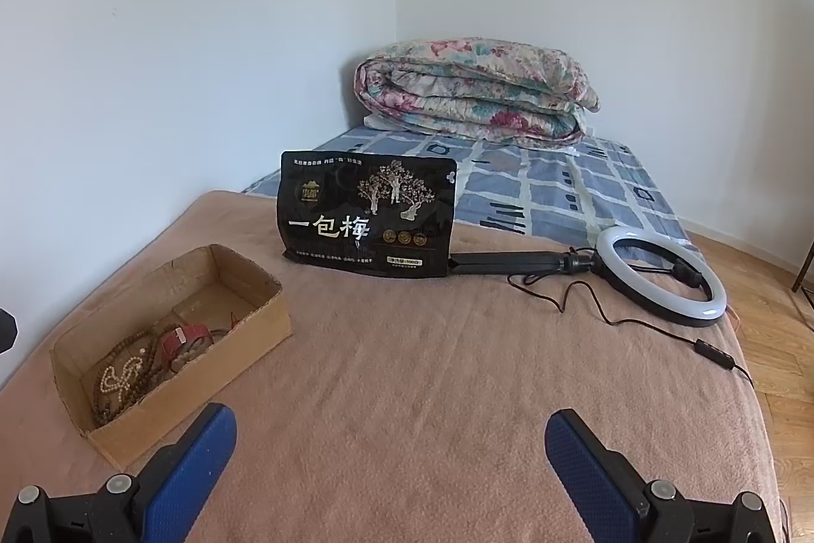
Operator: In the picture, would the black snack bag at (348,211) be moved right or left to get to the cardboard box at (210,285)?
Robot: left
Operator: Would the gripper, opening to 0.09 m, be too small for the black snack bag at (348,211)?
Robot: Yes
